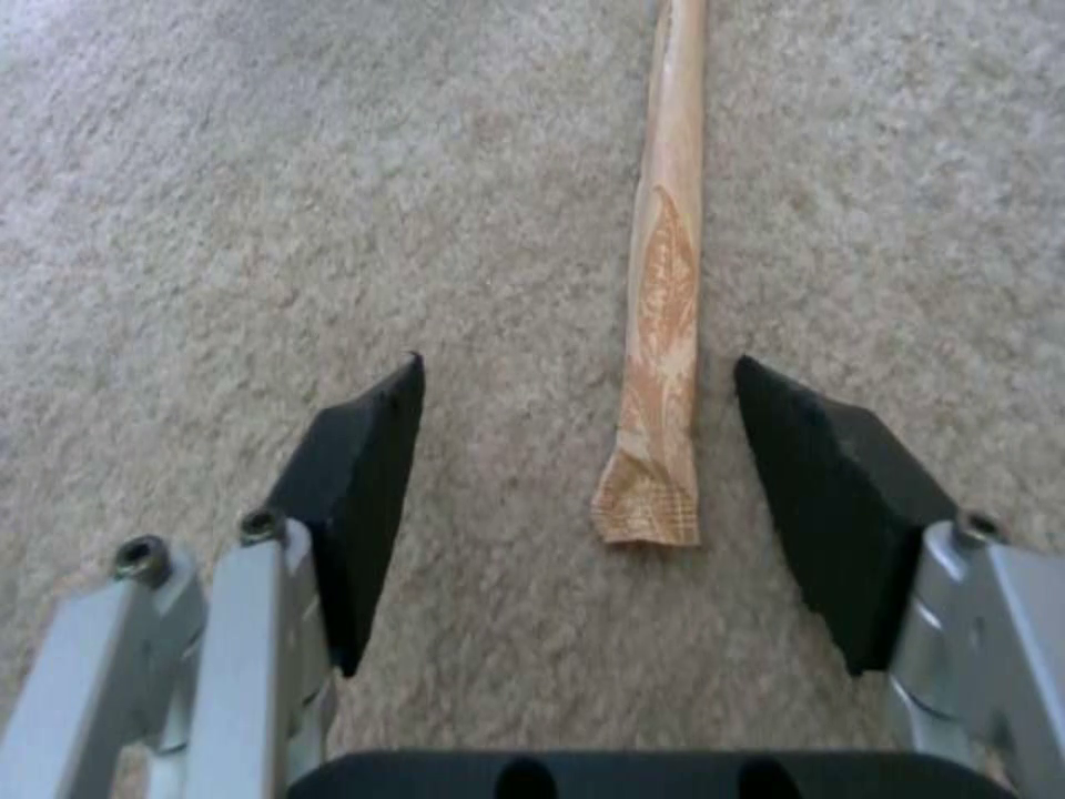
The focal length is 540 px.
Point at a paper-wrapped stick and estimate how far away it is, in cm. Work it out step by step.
Position in the image: (667, 291)
Edges: (645, 541), (652, 60)
Apparent span = √((652 - 645)² + (541 - 60)²) = 481 px
Real span ≈ 11.8 cm
Depth = focal length · real span / apparent span = 540 · 11.8 / 481 = 13.2 cm
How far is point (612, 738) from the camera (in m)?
0.103
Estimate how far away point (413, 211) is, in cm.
17.5
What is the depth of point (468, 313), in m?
0.152
